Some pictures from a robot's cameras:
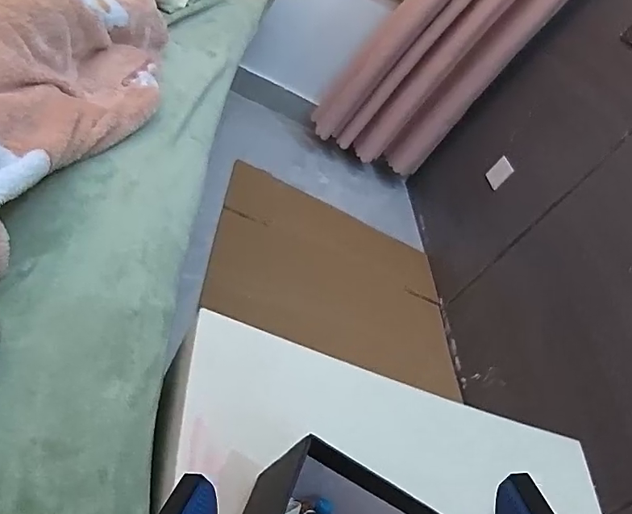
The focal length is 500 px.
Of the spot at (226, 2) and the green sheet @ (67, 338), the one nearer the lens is the green sheet @ (67, 338).
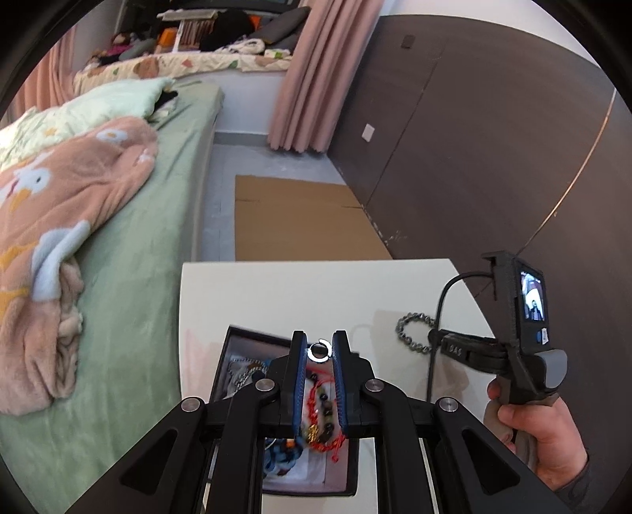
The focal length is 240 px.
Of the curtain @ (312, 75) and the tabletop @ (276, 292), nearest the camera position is the tabletop.
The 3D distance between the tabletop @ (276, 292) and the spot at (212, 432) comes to 21.0 centimeters.
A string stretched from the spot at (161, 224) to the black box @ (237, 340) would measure 23.1 centimeters.
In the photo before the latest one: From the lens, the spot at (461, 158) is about 163.8 centimeters away.
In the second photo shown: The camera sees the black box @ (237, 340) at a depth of 17.6 centimeters.
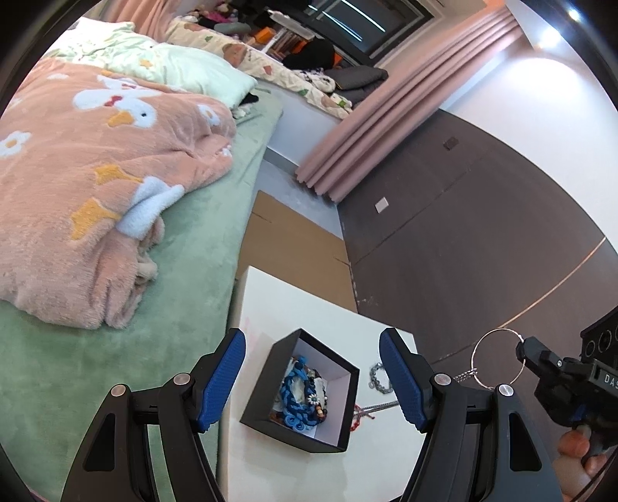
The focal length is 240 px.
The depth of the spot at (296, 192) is 159.5 centimeters.
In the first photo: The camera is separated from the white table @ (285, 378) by 33.0 centimeters.
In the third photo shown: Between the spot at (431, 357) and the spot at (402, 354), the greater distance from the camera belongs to the spot at (431, 357).
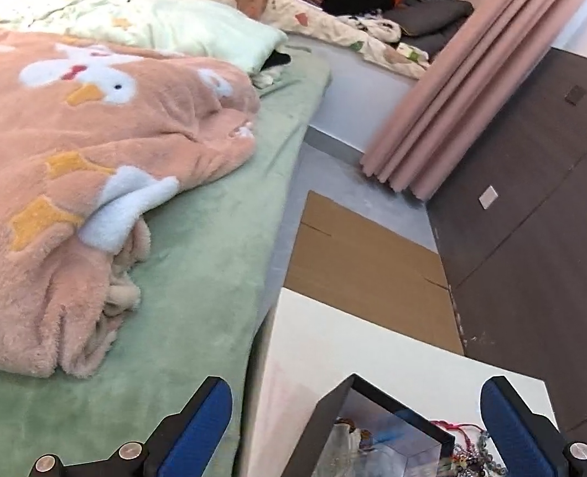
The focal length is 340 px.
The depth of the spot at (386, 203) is 162.9 centimeters.
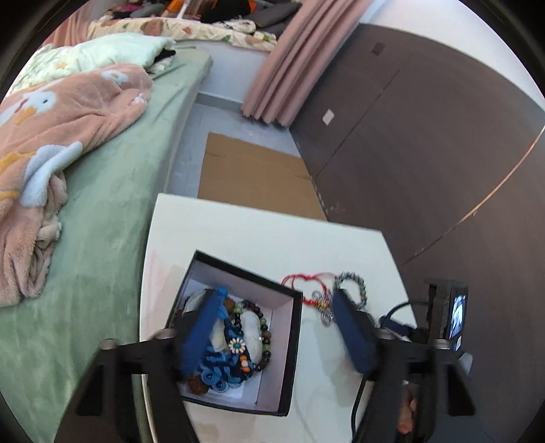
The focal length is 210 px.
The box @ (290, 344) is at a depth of 16.4 centimeters.
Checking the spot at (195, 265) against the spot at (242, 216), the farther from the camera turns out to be the spot at (242, 216).
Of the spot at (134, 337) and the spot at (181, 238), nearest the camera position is the spot at (134, 337).
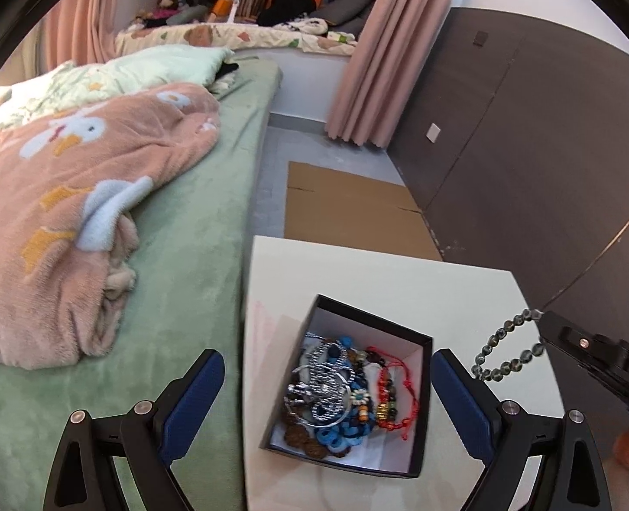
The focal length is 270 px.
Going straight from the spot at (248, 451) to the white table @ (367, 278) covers 21.8 centimeters.
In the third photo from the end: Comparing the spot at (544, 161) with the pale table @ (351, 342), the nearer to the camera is the pale table @ (351, 342).
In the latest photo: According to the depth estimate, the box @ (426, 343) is 19.9 centimeters from the camera.
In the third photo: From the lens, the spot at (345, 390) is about 27.5 centimeters away.
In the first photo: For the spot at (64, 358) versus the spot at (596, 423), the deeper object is the spot at (596, 423).
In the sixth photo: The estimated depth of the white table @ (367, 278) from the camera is 30.0 centimeters.
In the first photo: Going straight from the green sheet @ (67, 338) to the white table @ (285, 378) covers 14.8 centimeters.
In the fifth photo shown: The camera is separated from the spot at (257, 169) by 112.0 centimeters.
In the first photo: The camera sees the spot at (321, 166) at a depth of 163.4 centimeters.
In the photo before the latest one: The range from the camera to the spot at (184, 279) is 14.6 centimeters.
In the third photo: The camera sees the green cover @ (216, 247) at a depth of 32.9 centimeters.
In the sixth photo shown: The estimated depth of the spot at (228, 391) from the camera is 19.3 centimeters.
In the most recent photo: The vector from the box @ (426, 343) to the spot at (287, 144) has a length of 144.3 centimeters.
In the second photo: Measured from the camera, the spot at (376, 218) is 118.5 centimeters away.
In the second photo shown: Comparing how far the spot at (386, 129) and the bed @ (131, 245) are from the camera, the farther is the spot at (386, 129).
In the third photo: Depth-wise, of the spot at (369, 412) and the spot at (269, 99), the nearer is the spot at (369, 412).
